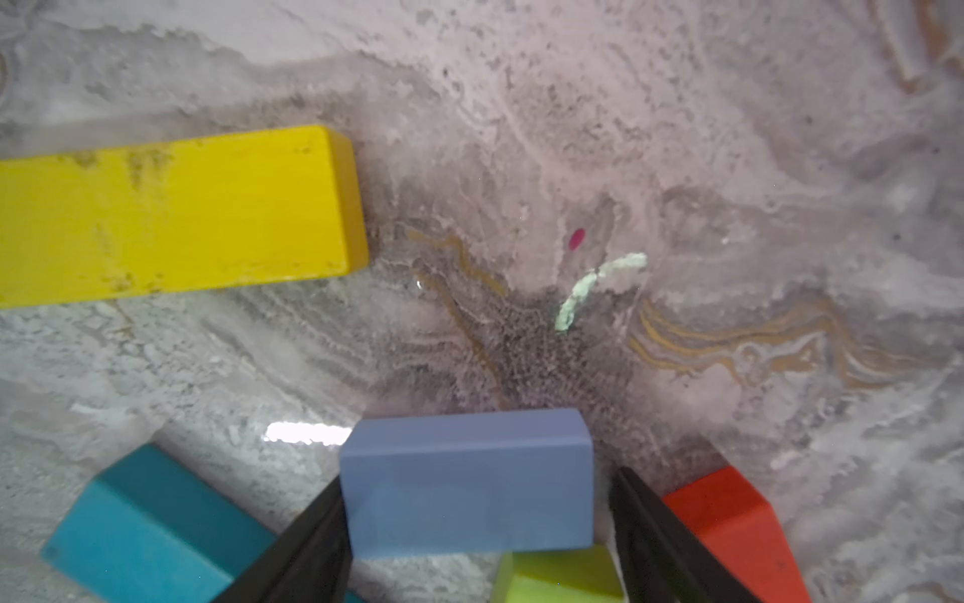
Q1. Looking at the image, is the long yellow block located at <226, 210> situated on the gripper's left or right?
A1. left

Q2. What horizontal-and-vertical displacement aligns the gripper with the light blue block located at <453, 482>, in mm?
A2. 7 mm left and 15 mm up

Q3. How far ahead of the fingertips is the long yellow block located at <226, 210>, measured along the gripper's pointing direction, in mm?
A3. 7 mm

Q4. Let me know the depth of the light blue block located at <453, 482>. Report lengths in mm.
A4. 80 mm

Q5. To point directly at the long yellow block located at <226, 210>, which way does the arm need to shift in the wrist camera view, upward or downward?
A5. up

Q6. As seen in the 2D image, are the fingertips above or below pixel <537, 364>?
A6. below

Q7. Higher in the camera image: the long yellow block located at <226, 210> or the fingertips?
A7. the long yellow block located at <226, 210>

